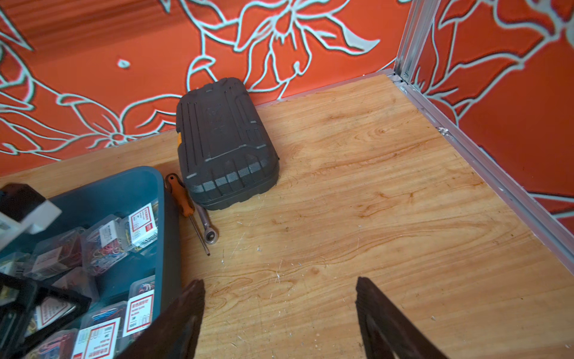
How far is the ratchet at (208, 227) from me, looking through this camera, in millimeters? Roughly 303 mm
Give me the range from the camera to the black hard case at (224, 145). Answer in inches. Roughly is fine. Roughly 12 in
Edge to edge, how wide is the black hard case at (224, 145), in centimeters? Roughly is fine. Roughly 14 cm
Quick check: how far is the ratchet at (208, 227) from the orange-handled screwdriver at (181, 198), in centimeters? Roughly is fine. Roughly 7 cm
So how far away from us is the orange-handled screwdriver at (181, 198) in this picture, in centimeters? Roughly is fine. Roughly 33 cm
